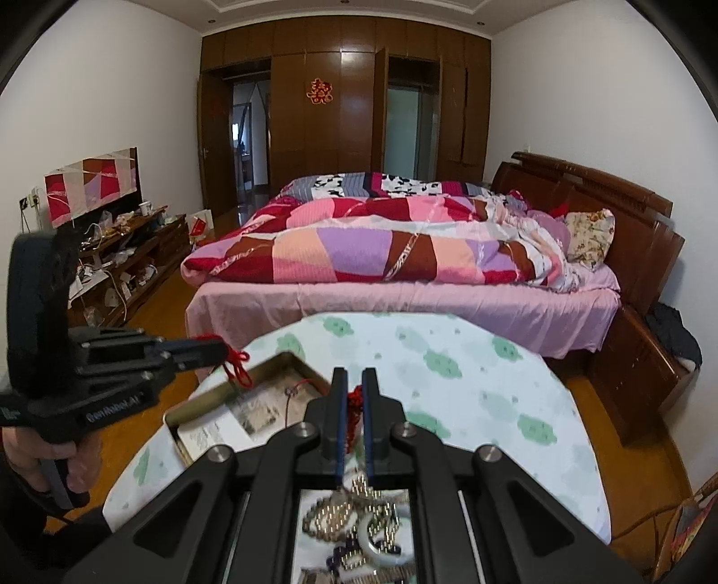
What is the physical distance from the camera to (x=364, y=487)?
9.38 inches

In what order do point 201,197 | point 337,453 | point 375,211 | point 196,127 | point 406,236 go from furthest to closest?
1. point 201,197
2. point 196,127
3. point 375,211
4. point 406,236
5. point 337,453

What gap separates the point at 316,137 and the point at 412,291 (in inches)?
106.52

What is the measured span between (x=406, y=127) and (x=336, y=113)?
122.9cm

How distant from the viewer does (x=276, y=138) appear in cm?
271.2

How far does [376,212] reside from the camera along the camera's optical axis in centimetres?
111.3

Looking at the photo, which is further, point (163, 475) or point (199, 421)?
point (199, 421)

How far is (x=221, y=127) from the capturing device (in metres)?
2.894

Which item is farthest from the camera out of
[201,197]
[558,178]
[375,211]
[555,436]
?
[201,197]

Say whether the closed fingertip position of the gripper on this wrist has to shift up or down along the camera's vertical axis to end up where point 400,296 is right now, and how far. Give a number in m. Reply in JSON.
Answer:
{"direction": "up", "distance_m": 0.071}

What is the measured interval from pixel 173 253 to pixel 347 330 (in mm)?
2134

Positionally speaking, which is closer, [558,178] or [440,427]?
[440,427]

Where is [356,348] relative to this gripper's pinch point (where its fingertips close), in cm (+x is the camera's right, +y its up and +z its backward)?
(0.9, -3.0, -31.2)

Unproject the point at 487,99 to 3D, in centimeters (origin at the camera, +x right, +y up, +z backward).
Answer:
(168.4, 254.5, -234.2)

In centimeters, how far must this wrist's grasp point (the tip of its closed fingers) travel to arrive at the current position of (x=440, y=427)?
25.1

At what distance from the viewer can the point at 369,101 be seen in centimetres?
248.7

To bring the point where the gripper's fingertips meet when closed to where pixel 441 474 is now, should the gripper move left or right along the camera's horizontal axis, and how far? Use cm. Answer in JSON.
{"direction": "right", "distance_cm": 2.3}

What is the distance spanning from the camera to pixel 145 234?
1633mm

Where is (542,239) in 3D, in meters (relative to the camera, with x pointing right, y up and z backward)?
(0.897, 0.313, -1.028)

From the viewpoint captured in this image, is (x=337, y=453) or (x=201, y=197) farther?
(x=201, y=197)

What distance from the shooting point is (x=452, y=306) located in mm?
888

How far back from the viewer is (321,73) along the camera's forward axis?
2.258 meters

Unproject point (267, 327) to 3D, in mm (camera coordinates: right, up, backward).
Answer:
(-282, -71, -902)

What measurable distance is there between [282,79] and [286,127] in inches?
25.28

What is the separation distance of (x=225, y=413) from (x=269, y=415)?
0.060 m

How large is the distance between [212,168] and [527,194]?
3.556m

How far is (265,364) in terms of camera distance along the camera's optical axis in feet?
1.141
